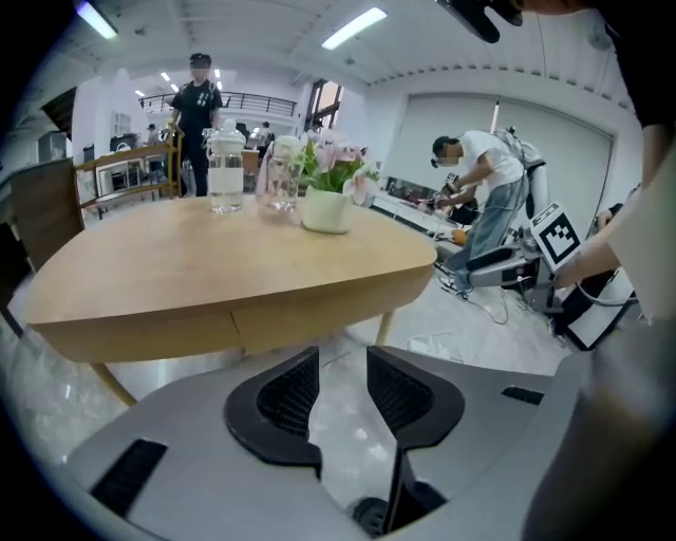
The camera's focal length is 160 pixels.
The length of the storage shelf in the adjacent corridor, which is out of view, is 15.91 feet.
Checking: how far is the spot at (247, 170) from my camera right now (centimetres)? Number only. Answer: 226.2
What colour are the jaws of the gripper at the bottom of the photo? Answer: The gripper jaws are black.
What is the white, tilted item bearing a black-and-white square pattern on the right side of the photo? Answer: A fiducial marker.
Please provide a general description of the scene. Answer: The photo shows a bright indoor workspace with a wooden table in front of a gripper, and clear containers and a potted flower arrangement stand on the table. A person in dark clothing stands in the background on the left, while a person in a white top leans over equipment on the right. Long ceiling lights illuminate the room.
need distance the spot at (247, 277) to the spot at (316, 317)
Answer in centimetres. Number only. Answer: 10.1
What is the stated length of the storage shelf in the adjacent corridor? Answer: 15.91 feet.
